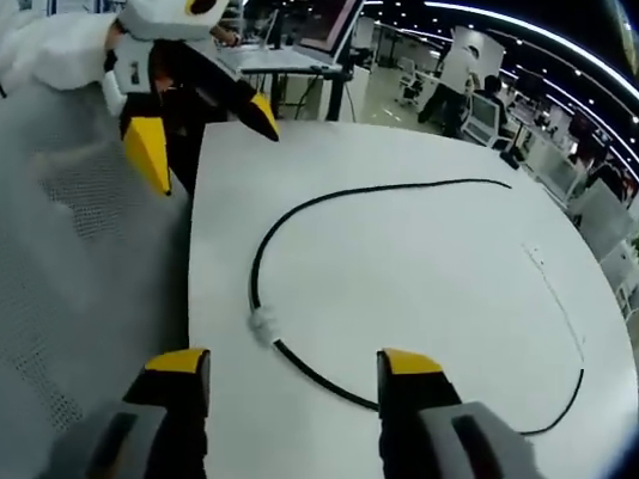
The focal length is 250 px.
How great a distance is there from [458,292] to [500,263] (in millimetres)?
137

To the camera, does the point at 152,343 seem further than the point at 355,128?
No

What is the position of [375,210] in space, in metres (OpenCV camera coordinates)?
(0.081, -0.041, 0.358)

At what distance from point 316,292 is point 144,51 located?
0.263 metres

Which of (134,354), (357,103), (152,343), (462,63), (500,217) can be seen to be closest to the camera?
(134,354)

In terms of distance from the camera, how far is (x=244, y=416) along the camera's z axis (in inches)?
6.02

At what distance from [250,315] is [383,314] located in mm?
130

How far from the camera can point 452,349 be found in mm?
222

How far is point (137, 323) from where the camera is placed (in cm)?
17.5

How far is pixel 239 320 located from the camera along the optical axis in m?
0.211

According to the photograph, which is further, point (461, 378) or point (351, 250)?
point (351, 250)

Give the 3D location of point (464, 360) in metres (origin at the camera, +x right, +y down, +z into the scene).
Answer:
(0.158, 0.127, 0.214)

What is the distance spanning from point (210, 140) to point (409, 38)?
239.26 inches

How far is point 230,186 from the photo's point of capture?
34.2cm

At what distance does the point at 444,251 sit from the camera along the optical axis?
325 mm

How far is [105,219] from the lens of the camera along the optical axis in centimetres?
16.8

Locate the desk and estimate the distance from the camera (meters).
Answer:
(417,287), 0.274 meters

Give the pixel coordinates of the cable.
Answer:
(395, 186)

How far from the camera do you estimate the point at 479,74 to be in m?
2.210
